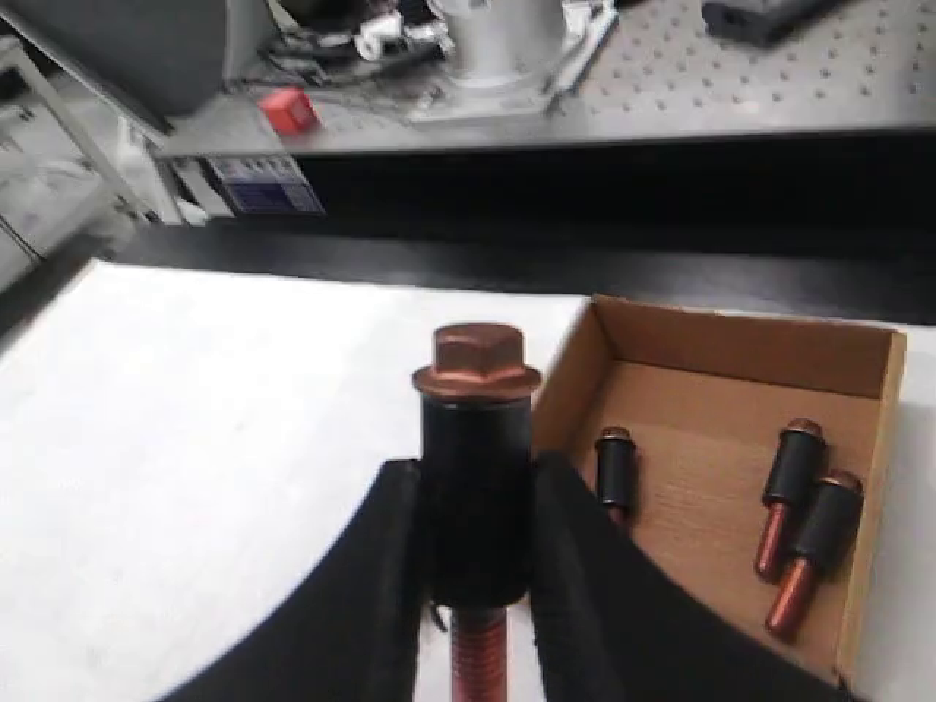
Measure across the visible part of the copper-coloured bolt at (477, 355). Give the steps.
Physical size ≈ 1.2 cm
Edges: (477, 323), (477, 398)
Apparent size = 398 - 323 = 75 px
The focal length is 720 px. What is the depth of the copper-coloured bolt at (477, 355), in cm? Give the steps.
Distance from the camera = focal length × physical size / apparent size = 720 × 1.2 / 75 = 11.5 cm
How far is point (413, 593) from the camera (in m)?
0.104
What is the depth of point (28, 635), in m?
0.459
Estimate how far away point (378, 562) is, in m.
0.091
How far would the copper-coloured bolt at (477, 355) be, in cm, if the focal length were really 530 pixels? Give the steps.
Distance from the camera = focal length × physical size / apparent size = 530 × 1.2 / 75 = 8.5 cm
